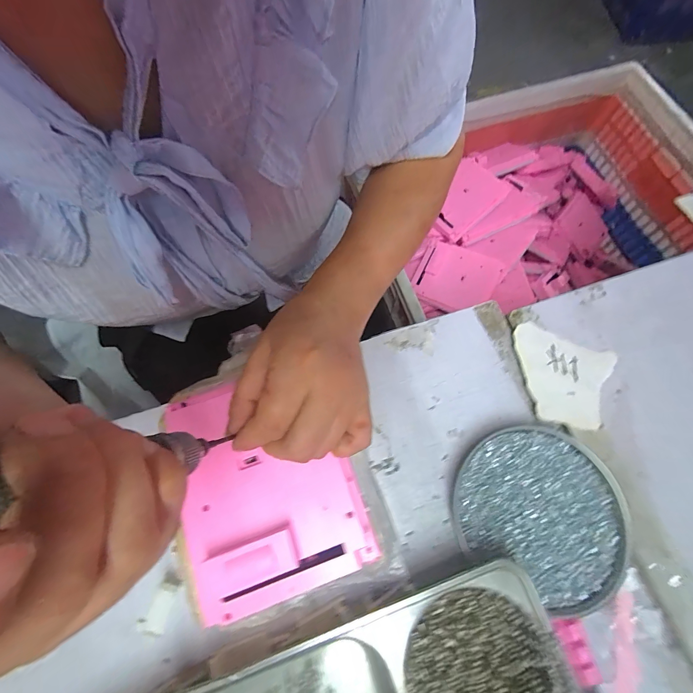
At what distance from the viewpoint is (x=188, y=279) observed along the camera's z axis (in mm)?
250

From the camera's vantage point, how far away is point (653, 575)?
262 millimetres

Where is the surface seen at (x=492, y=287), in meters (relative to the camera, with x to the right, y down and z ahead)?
(0.295, -0.119, 0.657)

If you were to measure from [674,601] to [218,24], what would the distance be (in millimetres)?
486

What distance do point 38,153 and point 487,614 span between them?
1.251 feet

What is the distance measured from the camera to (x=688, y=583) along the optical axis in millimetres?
259

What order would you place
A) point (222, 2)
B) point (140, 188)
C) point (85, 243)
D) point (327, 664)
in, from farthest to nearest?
point (327, 664)
point (85, 243)
point (140, 188)
point (222, 2)

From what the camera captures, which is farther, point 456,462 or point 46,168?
point 456,462

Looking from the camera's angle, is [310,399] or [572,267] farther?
[572,267]

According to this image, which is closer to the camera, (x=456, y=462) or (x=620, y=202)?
(x=456, y=462)

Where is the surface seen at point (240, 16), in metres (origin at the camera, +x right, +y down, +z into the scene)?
(-0.050, -0.155, 0.152)

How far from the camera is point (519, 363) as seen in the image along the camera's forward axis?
32.3cm

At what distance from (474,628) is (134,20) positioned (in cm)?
39.3

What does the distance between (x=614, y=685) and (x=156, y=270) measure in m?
0.446

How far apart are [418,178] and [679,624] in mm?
418

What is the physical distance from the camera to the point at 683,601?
0.841 ft

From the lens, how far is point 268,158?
0.667ft

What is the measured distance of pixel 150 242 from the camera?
0.196 meters

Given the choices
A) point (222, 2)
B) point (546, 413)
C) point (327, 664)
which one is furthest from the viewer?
point (546, 413)

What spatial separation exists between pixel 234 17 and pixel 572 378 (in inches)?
14.43

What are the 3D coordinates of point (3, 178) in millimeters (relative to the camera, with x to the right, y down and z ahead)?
(-175, -85, 165)

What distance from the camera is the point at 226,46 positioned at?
0.512ft

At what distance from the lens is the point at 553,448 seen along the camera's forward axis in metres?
0.285
